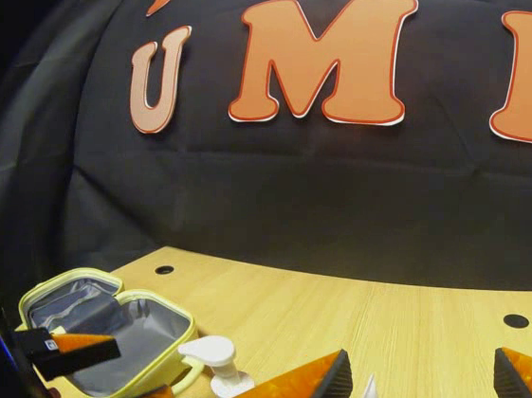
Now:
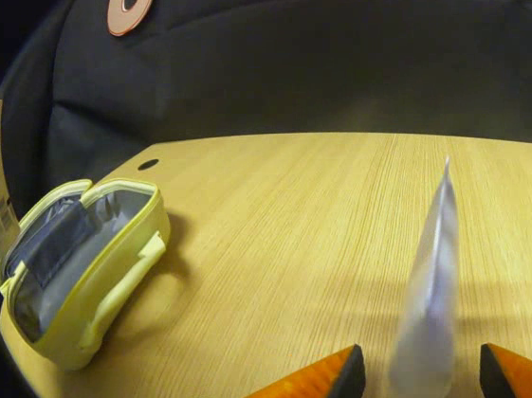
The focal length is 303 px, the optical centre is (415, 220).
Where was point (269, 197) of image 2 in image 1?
[269, 331]
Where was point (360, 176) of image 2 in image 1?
[339, 322]
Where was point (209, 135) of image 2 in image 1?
[217, 255]
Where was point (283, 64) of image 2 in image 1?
[284, 214]
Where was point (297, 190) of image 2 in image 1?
[290, 329]
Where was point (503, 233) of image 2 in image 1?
[441, 375]
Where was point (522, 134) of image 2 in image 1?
[478, 281]
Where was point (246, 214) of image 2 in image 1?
[251, 342]
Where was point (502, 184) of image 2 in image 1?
[450, 332]
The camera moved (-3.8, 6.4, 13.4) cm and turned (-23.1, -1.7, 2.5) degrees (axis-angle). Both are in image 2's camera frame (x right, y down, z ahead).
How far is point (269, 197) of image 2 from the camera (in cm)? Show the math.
Same point in image 1: (269, 331)
Lens distortion: too large to triangulate
Depth ≈ 35.7 cm
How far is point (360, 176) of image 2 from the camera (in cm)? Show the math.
Same point in image 1: (339, 322)
Lens distortion: too large to triangulate
Depth ≈ 40.4 cm
